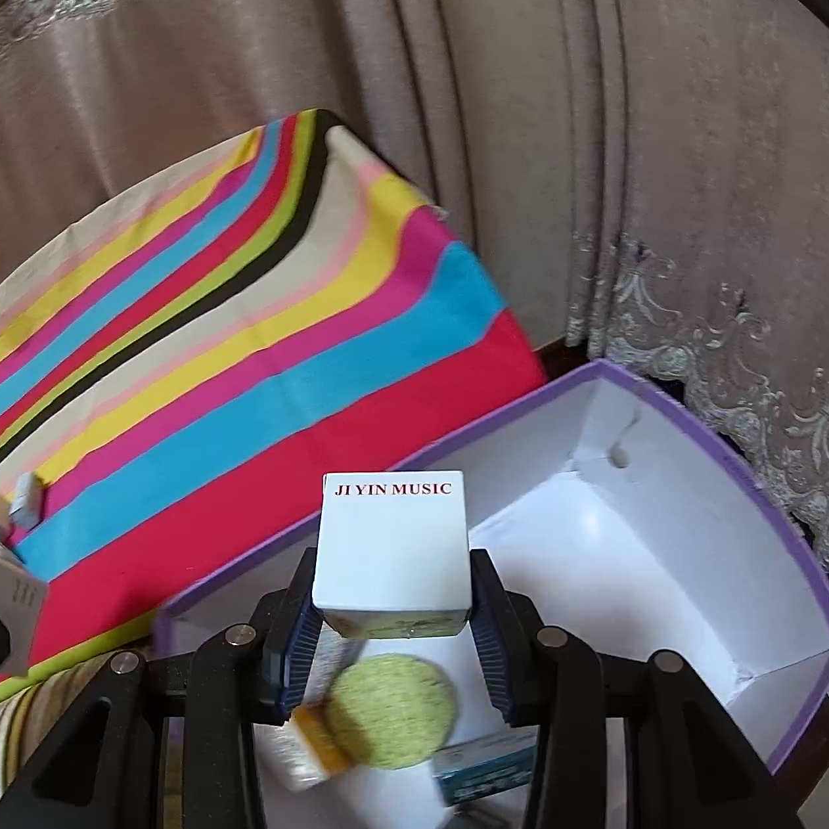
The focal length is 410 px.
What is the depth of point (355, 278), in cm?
32.8
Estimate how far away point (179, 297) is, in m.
0.41
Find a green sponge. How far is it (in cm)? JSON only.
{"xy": [391, 705], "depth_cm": 21.8}
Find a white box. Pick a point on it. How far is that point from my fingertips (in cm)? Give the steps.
Where the fingertips would meet: at (395, 565), depth ≈ 12.9 cm
White box: at (391, 574), depth ≈ 9.9 cm
Ahead = object depth − fingertip depth = 9.9 − 12.9 = -3.0 cm
Right of the fingertips ≈ -0.1 cm
Down from the fingertips ≈ -0.6 cm
Total distance = √(ahead² + right² + down²) = √((-3.0)² + (-0.1)² + (-0.6)²) = 3.1 cm
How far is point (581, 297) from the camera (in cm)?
87.5
